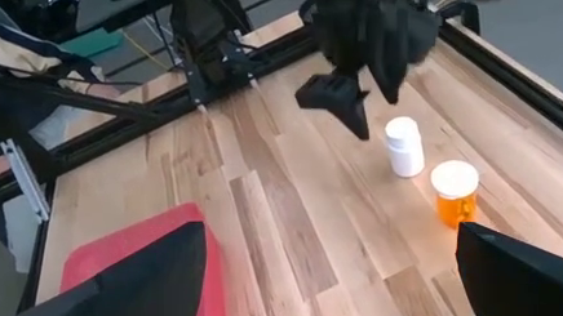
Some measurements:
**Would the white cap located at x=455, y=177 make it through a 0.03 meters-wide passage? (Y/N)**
N

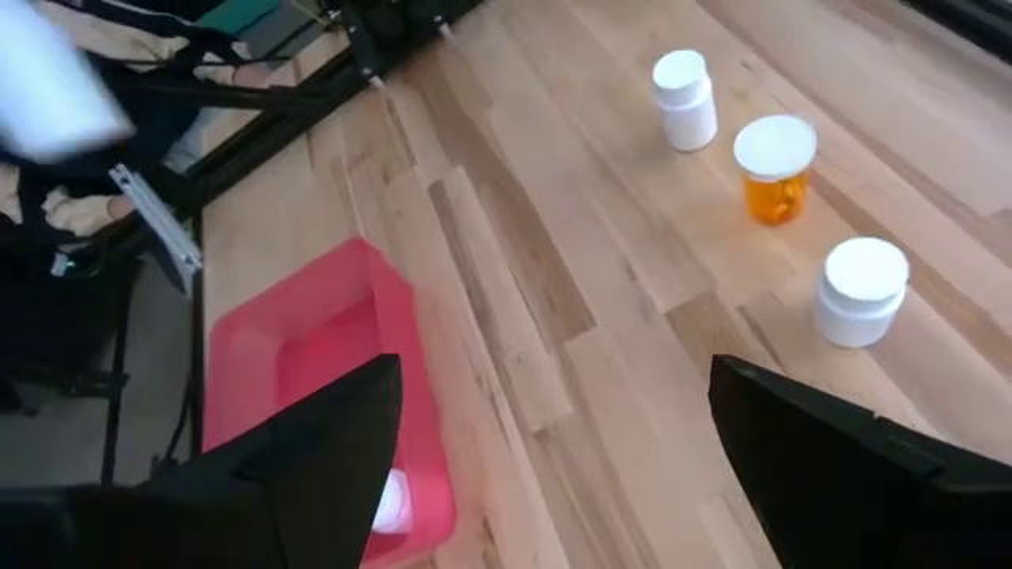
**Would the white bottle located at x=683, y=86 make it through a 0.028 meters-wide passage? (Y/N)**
N

